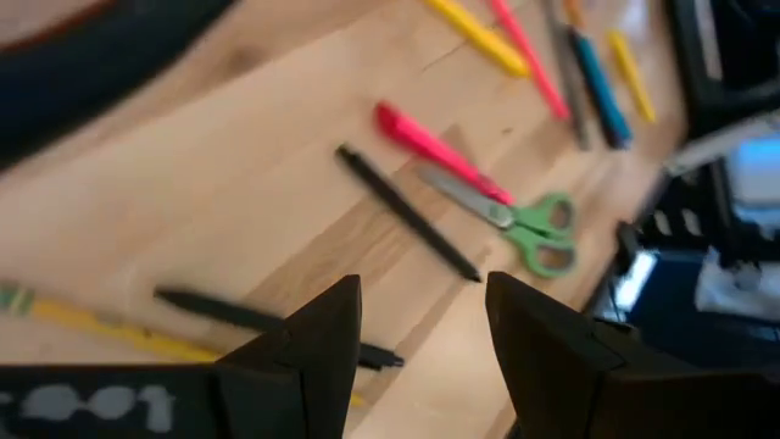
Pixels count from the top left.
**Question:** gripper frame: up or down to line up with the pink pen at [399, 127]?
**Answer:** up

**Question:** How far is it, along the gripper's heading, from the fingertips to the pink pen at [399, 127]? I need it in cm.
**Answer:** 14.5 cm

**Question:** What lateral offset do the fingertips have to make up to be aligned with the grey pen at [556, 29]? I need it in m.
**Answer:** 0.138 m right

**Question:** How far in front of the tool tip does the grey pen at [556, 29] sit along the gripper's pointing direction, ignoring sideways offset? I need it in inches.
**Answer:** 11.8 in

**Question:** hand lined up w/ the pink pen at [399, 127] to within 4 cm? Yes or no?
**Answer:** yes

